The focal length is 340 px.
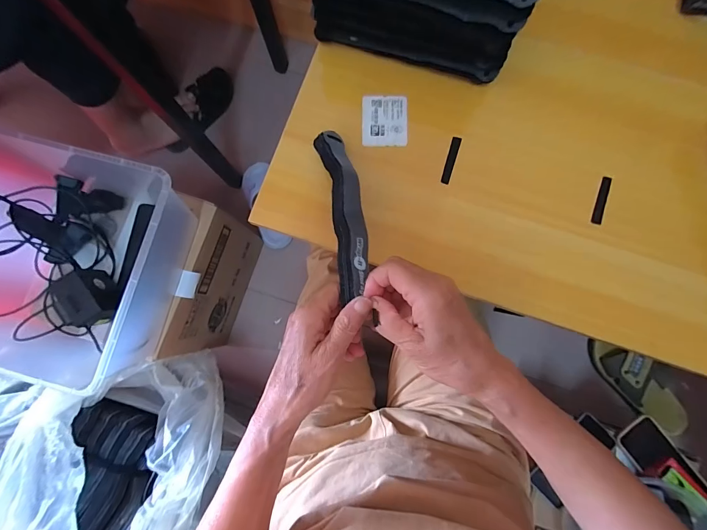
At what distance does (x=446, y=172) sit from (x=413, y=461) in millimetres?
311

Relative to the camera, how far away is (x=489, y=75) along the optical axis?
0.36 meters

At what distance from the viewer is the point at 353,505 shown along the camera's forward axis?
0.31 meters

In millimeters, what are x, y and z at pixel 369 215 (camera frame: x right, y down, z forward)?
(17, -52, 354)

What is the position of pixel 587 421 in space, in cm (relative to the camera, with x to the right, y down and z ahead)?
(42.9, 28.6, 62.5)

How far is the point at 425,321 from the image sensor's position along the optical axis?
0.785 ft

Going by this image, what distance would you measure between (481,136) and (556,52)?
141 mm

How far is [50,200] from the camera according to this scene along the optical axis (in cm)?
56.7

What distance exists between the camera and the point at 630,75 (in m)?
0.39

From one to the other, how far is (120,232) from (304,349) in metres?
0.51

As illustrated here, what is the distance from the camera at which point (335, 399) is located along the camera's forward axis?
0.45 meters

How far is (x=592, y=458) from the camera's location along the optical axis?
243mm

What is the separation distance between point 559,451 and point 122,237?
2.200ft

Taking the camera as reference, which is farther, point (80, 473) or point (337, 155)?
point (80, 473)

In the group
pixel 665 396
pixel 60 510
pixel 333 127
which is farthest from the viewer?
pixel 665 396

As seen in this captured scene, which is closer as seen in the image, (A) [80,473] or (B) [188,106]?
(A) [80,473]

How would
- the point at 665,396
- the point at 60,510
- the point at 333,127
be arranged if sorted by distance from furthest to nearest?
the point at 665,396 → the point at 60,510 → the point at 333,127

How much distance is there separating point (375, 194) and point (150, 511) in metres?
0.51

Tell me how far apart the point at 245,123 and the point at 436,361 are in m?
0.88

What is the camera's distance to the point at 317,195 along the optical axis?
350 mm

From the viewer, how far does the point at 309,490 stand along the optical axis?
1.175 feet

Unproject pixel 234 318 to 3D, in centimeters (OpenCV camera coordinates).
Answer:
(-29.0, 13.1, 83.1)

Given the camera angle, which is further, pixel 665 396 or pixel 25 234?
pixel 665 396
